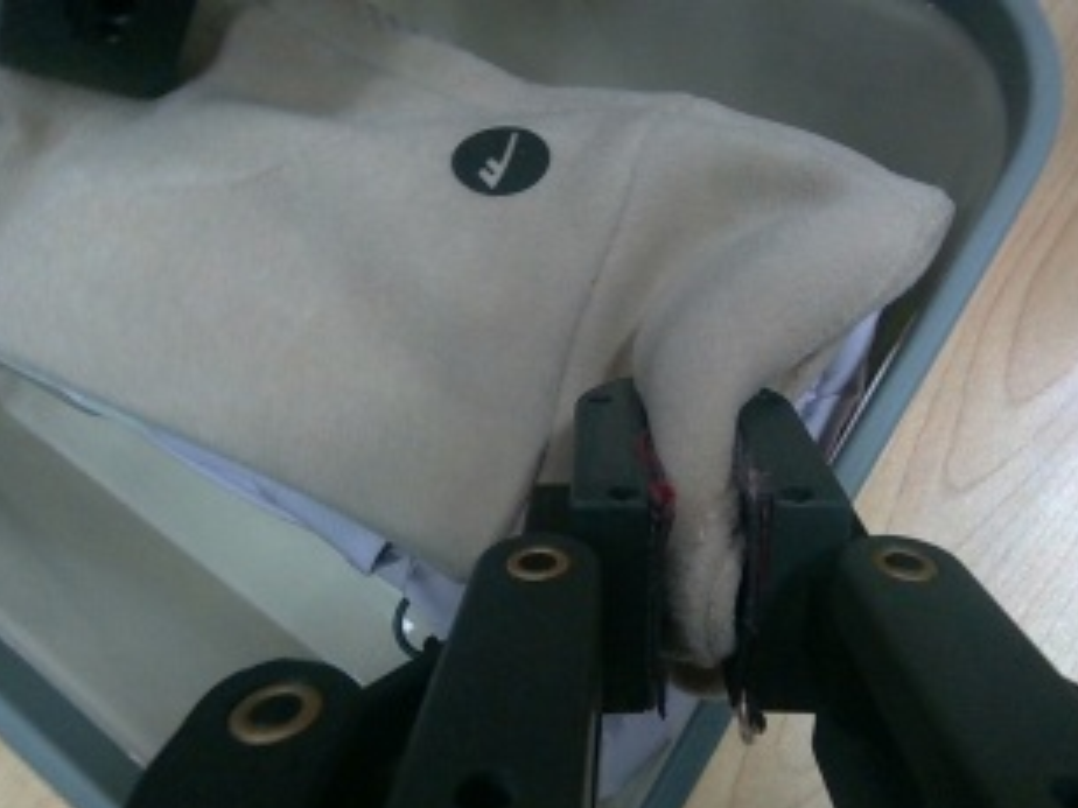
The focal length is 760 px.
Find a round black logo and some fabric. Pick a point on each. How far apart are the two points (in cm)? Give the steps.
Round black logo: at (498, 162), depth ≈ 12.6 cm
Fabric: at (330, 257), depth ≈ 12.1 cm
Gap across the image ≈ 3.1 cm
Depth gap = 12.6 - 12.1 = 0.5 cm
Straight-line distance = √(gap across the image² + depth gap²) = √(3.1² + 0.5²) = 3.1 cm
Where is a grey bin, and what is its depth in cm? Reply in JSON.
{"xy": [78, 624], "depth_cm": 14.9}
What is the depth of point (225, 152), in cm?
13.0
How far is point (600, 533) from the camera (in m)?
0.077
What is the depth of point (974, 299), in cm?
19.7
